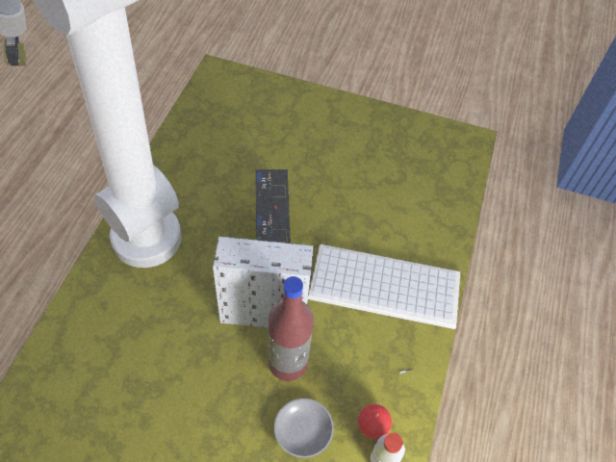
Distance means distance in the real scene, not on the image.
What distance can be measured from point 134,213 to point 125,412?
36.3cm

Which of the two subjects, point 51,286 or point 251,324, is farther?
point 51,286

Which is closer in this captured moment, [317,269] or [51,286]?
[317,269]

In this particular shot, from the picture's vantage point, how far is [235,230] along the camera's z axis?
139.7cm

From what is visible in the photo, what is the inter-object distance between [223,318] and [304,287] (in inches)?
8.46

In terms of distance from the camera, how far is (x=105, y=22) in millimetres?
847

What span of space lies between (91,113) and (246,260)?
0.344m

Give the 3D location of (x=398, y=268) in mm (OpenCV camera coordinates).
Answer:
(190, 77, 1346)

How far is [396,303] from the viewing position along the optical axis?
1298 mm

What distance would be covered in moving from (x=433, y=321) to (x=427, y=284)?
0.085 meters

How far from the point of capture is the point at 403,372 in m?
1.232

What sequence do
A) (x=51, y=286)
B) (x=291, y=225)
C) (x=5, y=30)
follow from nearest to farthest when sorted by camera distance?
(x=5, y=30) → (x=291, y=225) → (x=51, y=286)

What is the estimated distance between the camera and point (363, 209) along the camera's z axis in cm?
144.8

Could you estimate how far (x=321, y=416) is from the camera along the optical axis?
1168mm

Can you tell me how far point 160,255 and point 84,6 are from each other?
62.0cm

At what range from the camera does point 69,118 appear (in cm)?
236.2

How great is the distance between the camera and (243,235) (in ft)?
4.566

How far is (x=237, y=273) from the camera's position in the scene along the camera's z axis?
110.7 cm

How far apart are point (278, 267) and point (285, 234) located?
0.437 feet

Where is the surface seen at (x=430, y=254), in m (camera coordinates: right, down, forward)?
(0.264, 0.051, 1.389)

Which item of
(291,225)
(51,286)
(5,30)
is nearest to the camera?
(5,30)

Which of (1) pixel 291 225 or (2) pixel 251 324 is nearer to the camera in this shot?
(2) pixel 251 324

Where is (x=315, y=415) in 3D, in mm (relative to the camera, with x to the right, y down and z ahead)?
(13, 335, 1173)
